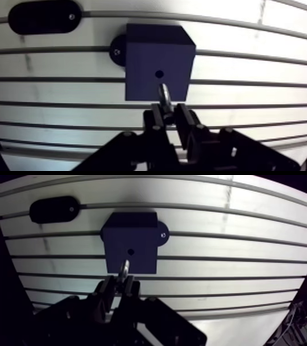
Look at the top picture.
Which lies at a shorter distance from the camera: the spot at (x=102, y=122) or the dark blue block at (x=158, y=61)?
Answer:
The dark blue block at (x=158, y=61).
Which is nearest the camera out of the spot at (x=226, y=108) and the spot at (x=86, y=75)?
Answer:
The spot at (x=86, y=75).
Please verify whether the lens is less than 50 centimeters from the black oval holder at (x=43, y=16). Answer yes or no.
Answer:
Yes.
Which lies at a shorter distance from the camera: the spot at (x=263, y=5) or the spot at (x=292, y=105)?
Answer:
The spot at (x=263, y=5).
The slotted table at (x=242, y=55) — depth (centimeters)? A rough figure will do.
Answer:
33 centimeters.
